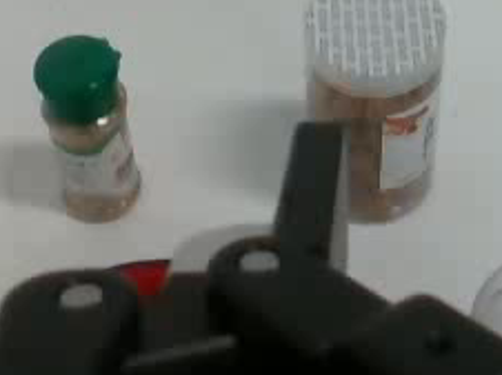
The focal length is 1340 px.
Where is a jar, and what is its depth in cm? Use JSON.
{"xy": [374, 23], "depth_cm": 59.7}
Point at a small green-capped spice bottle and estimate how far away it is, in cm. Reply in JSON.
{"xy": [78, 67], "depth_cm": 59.7}
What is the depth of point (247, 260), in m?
0.140
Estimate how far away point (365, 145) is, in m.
0.618
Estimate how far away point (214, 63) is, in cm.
73.1
